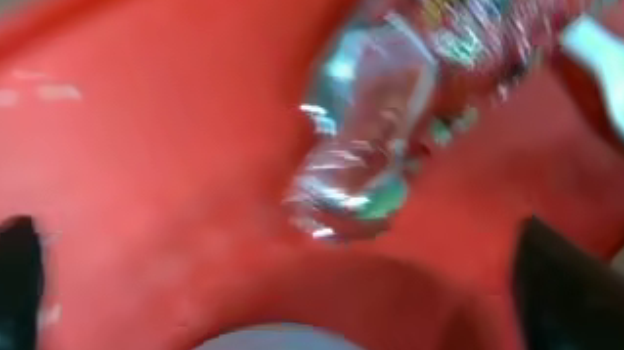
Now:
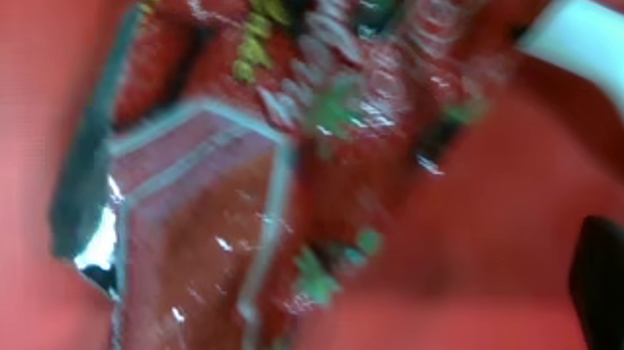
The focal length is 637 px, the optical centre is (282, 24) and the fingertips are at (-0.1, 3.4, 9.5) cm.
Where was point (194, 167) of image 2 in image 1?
[391, 60]
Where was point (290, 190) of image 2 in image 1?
[431, 86]
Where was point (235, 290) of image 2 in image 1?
[390, 134]
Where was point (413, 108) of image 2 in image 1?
[503, 56]
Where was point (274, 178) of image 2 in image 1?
[424, 78]
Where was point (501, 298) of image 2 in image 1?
[516, 184]
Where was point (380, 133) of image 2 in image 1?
[483, 65]
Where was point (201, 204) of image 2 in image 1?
[388, 81]
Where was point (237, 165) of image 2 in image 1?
[411, 65]
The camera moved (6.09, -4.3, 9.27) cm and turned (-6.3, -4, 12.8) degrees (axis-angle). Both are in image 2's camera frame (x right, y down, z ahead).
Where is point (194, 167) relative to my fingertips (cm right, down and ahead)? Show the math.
Match in image 1: (391, 60)
Lens distortion: small
With the camera's turn undone = (391, 60) rotated by (6.3, 4, -12.8) degrees = (435, -40)
Disparity in x = 435 - 194 = 241 px
Pixels from centre = 435 - 282 = 153 px
Depth = (focal length * move right - pixels from centre * move ahead) / disparity = (637 * 6.09 - 153 * 9.27) / 241 = (3879.33 - 1418.31) / 241 = 2461.02 / 241 = 10.2 cm
Right of the camera = (x - centre x) * depth / focal length = (194 - 282) * 10.2 / 637 = -1.4 cm
Down from the camera = (y - centre y) * depth / focal length = (167 - 24) * 10.2 / 637 = 2.3 cm
Offset = (right, down, depth) - fingertips = (-1.4, 2.3, 10.2) - (-0.1, 3.4, 9.5) = (-1.3, -1.1, 0.7) cm
Between the fingers? maybe
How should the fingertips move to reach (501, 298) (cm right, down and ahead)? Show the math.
Match in image 1: (516, 184)
Lens distortion: small
With the camera's turn undone = (516, 184) rotated by (6.3, 4, -12.8) degrees = (586, 54)
Disparity in y = 54 - 298 = -244 px
Pixels from centre = 54 - 24 = 30 px
Depth = (focal length * move down - pixels from centre * move ahead) / disparity = (637 * (-4.3) - 30 * 9.27) / (-244) = (-2739.1 - 278.1) / (-244) = -3017.2 / (-244) = 12.4 cm
Right of the camera = (x - centre x) * depth / focal length = (501 - 282) * 12.4 / 637 = 4.3 cm
Down from the camera = (y - centre y) * depth / focal length = (298 - 24) * 12.4 / 637 = 5.3 cm
Offset = (right, down, depth) - fingertips = (4.3, 5.3, 12.4) - (-0.1, 3.4, 9.5) = (4.4, 1.9, 2.9) cm
Between the fingers? no
